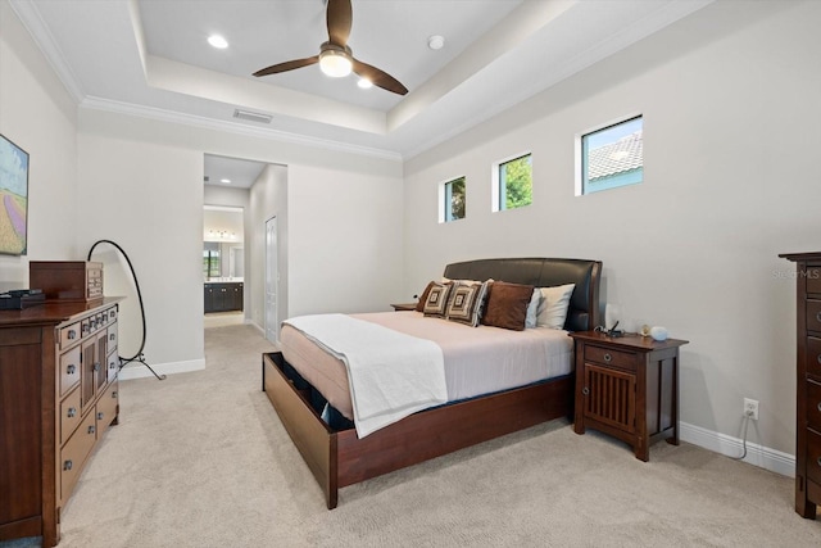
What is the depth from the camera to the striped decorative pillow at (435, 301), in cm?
367.7
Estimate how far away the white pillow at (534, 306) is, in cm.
309.8
